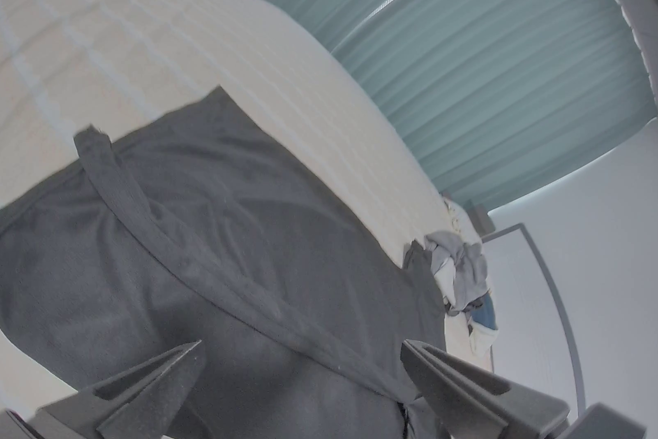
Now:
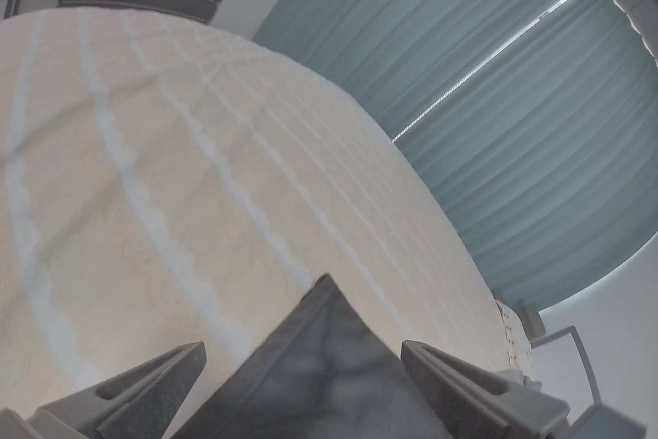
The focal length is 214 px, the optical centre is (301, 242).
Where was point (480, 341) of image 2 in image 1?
[411, 207]
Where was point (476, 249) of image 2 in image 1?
[419, 154]
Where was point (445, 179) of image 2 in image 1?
[384, 87]
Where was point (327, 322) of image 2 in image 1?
[220, 113]
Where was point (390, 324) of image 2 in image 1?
[288, 138]
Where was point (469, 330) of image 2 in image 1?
[395, 192]
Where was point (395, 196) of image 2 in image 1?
[311, 80]
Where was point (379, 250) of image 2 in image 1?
[281, 99]
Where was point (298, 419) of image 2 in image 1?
[192, 152]
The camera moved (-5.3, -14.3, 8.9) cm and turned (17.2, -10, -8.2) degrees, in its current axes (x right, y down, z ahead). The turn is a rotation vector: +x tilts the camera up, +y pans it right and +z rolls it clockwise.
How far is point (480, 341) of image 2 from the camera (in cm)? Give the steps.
Match in image 1: (411, 207)
Lens distortion: too large to triangulate
Depth by eye: about 42.9 cm
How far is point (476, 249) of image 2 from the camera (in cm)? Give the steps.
Match in image 1: (419, 154)
Lens distortion: too large to triangulate
Depth by eye: about 124.1 cm
